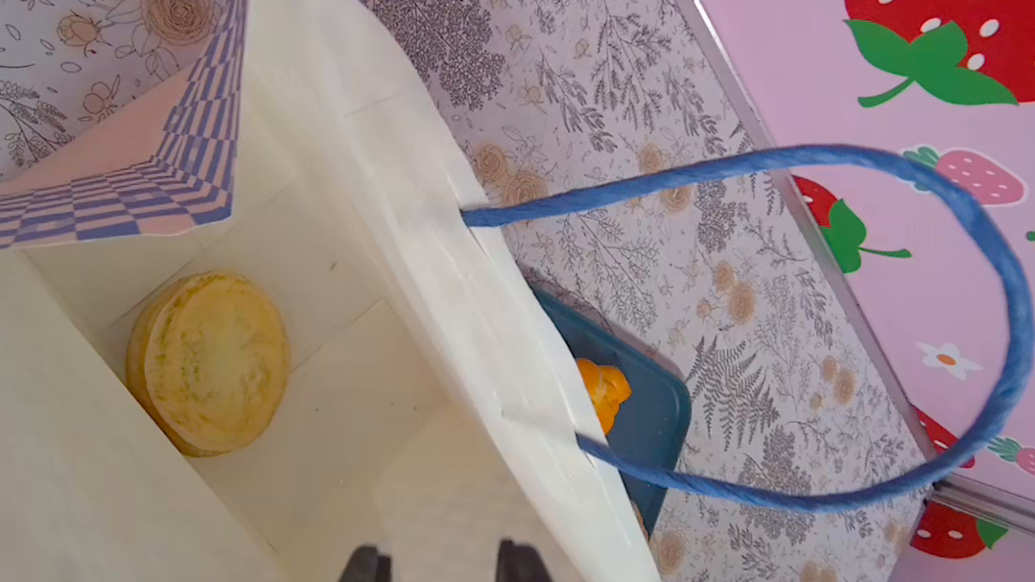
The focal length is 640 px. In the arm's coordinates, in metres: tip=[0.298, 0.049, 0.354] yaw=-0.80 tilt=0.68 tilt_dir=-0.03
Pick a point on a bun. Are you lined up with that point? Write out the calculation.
Bun: pixel (207, 361)
Where the gripper would land if lowered vertically: (185, 297)
Error right in the picture ≈ 0.009 m
Error up in the picture ≈ -0.031 m
Picture right, in the arm's axes = (cos(yaw), sin(yaw)) = (cos(-0.80), sin(-0.80)) = (0.697, -0.717)
Picture up, in the arm's axes = (-sin(yaw), cos(yaw)) = (0.717, 0.697)
Move = error right × picture right + error up × picture up = 0.009 × (0.697, -0.717) + (-0.031) × (0.717, 0.697) = (-0.016, -0.028) m
Goal = tip + move = (0.298, 0.049) + (-0.016, -0.028) = (0.282, 0.021) m
Length of the move = √((-0.016)² + (-0.028)²) = 0.032 m
Lined up (within 0.02 m)? 0.032 ≥ 0.02, so no
